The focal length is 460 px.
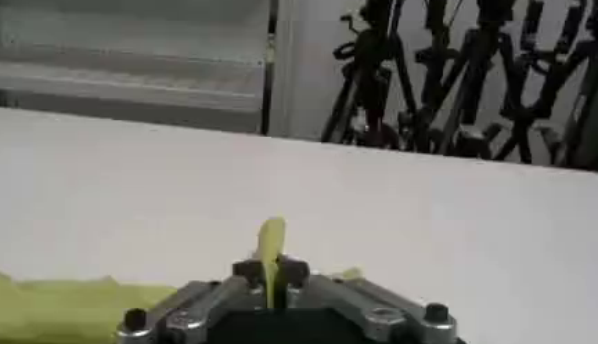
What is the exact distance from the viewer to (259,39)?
1347mm

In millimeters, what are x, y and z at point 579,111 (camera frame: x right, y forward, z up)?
(638, 1100, 139)

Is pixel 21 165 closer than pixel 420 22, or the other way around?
pixel 21 165

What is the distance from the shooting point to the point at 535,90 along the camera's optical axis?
1370 millimetres

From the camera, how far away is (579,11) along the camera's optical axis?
4.103ft

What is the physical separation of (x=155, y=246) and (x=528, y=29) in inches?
46.98

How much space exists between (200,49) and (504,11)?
2.686 feet

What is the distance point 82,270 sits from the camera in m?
0.298

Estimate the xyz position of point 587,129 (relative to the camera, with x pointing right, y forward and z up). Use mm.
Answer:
(680, 1140, 101)

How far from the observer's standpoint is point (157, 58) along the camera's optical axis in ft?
4.389

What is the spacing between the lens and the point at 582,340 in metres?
0.296

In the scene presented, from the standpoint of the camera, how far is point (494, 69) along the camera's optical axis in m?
1.298

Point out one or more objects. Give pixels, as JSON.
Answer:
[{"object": "shirt", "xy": [272, 242]}]

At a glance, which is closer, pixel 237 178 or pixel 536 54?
pixel 237 178

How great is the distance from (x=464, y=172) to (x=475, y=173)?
12 mm

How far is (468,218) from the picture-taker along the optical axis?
1.415 feet

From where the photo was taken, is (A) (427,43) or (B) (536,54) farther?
(A) (427,43)

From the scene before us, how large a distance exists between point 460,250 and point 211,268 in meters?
0.199
